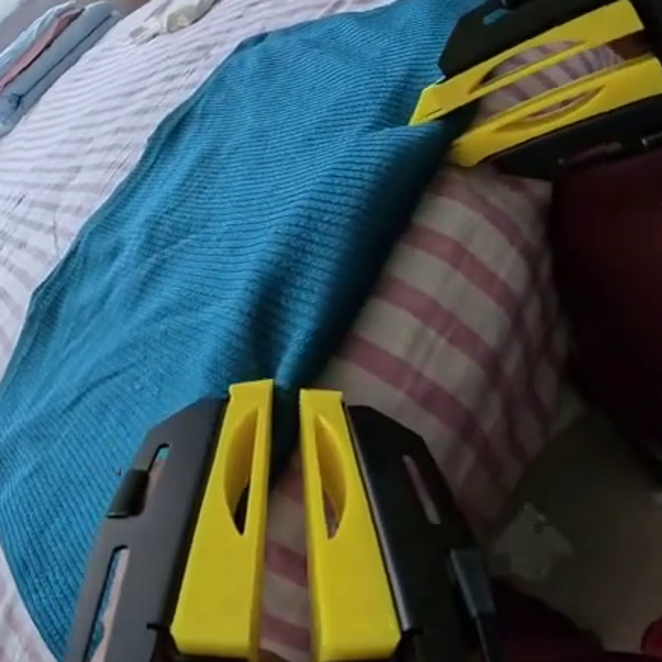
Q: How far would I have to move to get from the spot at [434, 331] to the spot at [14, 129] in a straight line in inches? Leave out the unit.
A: 89.8
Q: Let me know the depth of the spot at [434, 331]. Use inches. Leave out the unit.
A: 12.2
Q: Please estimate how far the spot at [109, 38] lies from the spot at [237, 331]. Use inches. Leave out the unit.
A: 78.1
